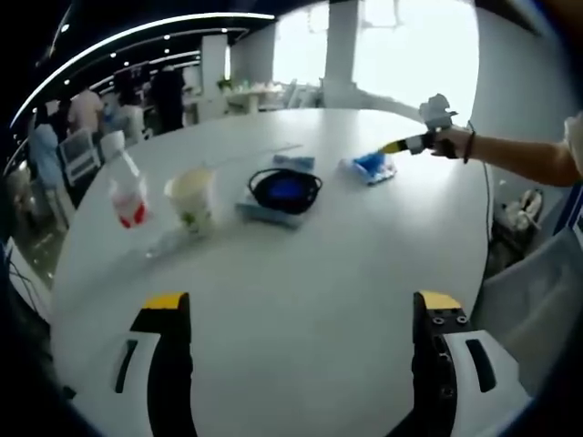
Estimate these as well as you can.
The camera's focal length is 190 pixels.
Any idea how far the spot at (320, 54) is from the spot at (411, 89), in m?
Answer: 1.811 m
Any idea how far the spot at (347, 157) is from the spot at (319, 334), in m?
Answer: 0.456 m
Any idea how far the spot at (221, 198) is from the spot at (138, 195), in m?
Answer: 0.171 m
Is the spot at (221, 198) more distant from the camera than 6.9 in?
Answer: Yes
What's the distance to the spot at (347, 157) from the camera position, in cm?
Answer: 50.8 cm
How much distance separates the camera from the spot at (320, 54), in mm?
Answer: 2509 mm
